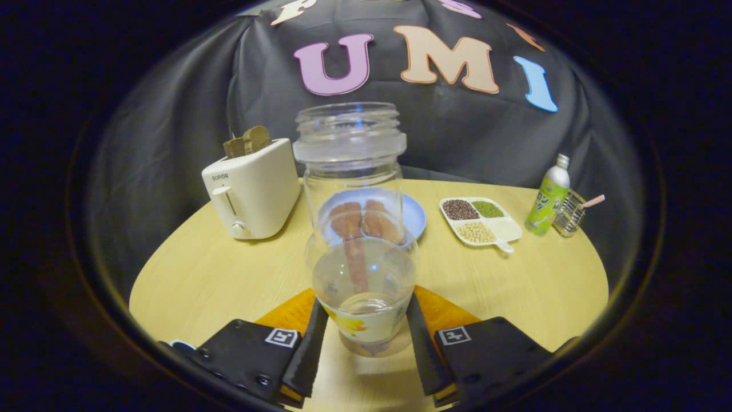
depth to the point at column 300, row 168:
659 mm.
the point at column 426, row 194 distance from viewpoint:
433 mm.
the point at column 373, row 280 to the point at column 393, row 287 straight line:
12 mm.
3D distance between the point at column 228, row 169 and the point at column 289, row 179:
167 mm.
